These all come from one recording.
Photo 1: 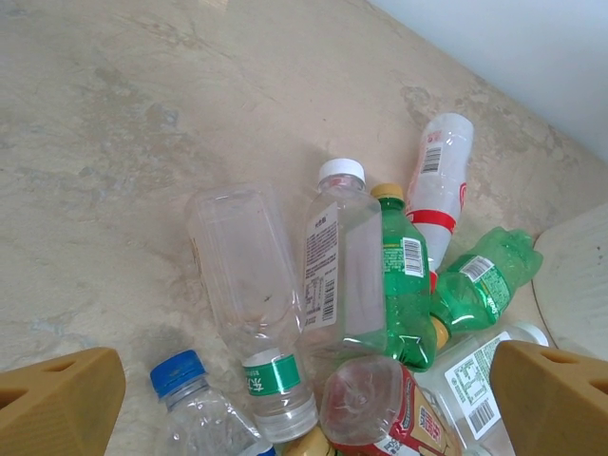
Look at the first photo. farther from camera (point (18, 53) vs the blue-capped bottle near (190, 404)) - point (18, 53)
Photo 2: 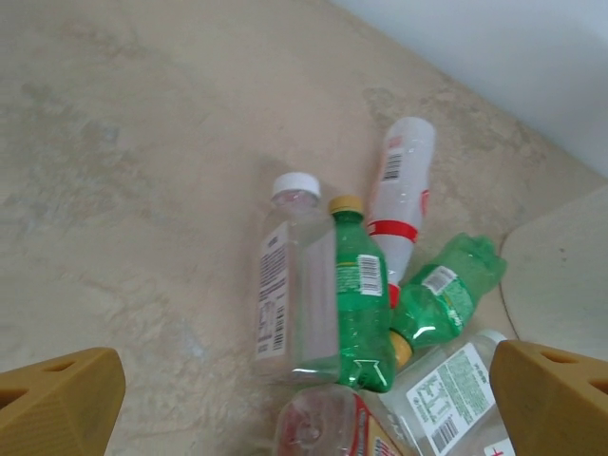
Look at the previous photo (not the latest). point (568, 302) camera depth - 404 millimetres
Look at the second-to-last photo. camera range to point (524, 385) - 80 millimetres
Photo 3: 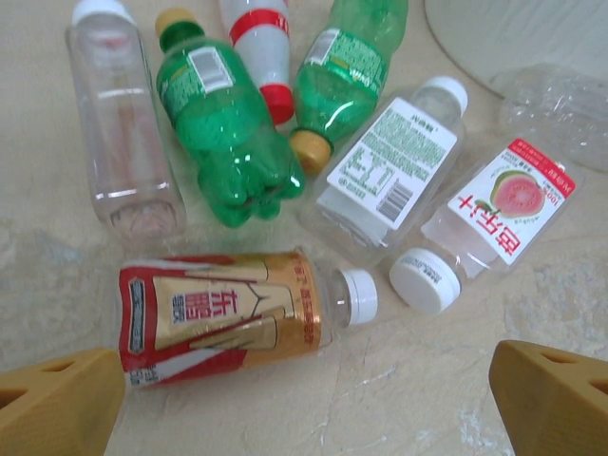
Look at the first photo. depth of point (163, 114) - 311 millimetres
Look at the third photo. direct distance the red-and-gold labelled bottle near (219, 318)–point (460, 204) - 160 millimetres
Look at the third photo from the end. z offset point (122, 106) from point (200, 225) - 69 millimetres
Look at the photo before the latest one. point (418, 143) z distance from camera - 381 millimetres
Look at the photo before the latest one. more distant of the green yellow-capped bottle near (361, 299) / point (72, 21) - point (72, 21)
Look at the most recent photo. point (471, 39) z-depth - 326 millimetres
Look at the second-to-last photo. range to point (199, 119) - 337 millimetres
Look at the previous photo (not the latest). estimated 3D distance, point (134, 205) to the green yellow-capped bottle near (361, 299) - 184 millimetres
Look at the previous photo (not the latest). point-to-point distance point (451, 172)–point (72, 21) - 446 millimetres
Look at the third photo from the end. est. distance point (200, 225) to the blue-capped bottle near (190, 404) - 105 millimetres
